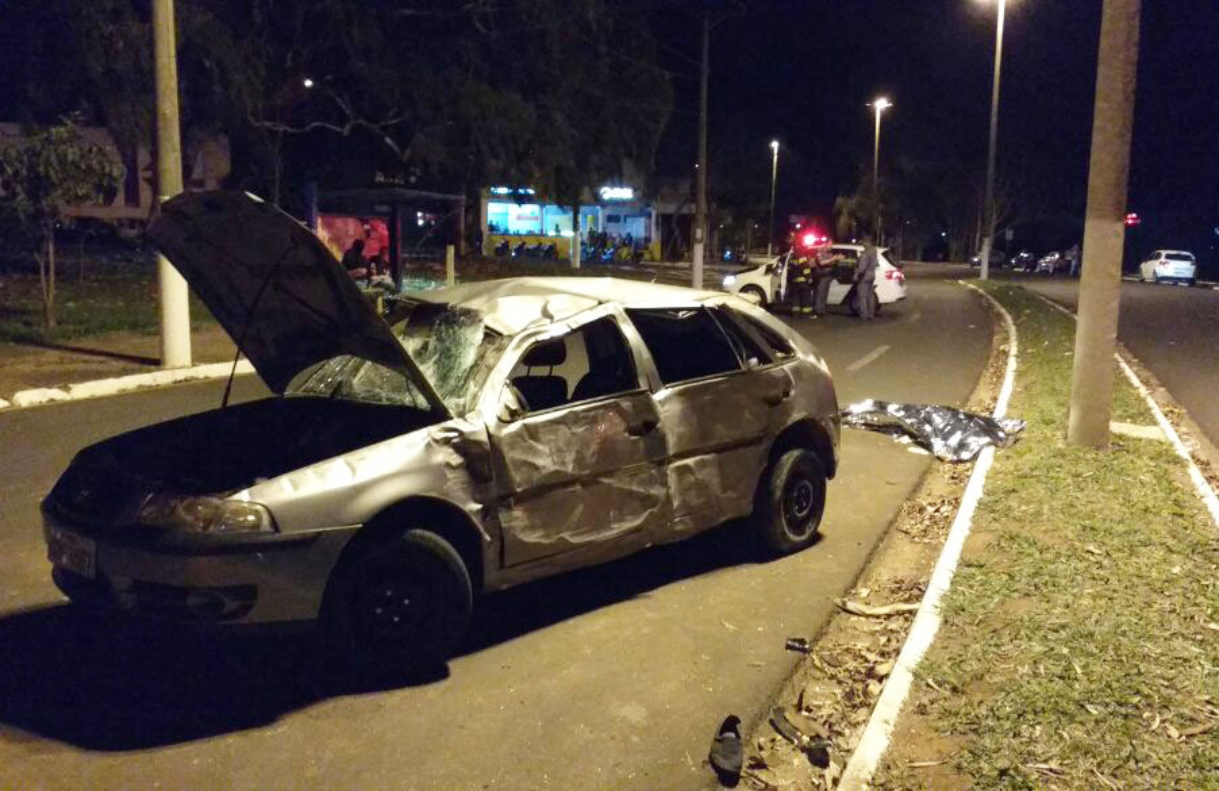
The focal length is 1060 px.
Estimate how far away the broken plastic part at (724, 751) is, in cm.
398.4
